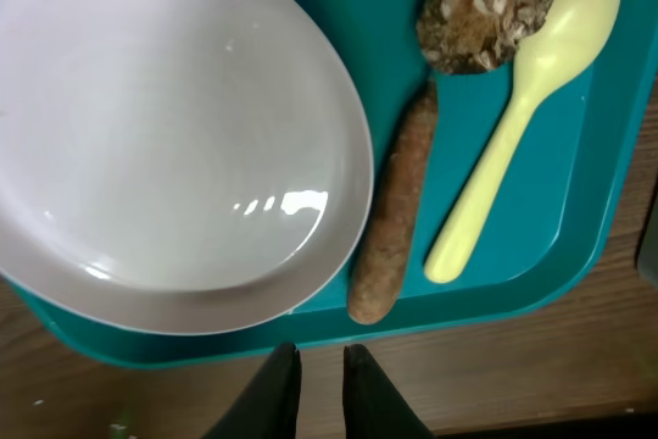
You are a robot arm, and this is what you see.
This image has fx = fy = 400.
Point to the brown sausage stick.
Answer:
x=395, y=209
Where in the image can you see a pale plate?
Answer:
x=140, y=159
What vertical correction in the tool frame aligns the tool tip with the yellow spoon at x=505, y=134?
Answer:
2.9cm up.
